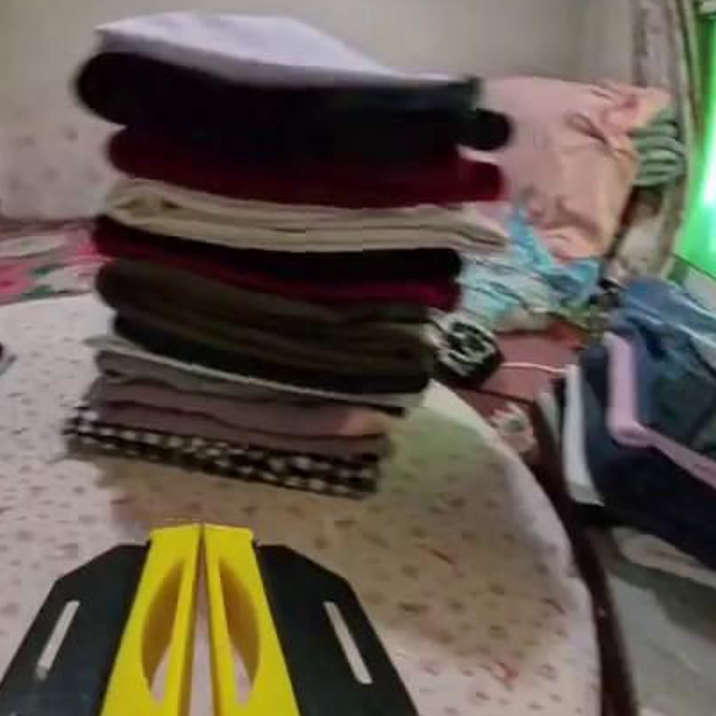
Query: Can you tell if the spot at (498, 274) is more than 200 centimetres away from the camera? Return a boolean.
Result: false
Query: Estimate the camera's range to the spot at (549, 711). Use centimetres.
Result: 34.2 centimetres
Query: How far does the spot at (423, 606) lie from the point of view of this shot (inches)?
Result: 16.4 inches
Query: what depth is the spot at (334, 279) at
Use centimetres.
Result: 47.1 centimetres
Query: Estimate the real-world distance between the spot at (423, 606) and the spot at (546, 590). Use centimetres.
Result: 14.6 centimetres
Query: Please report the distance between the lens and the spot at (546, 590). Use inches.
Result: 18.5 inches
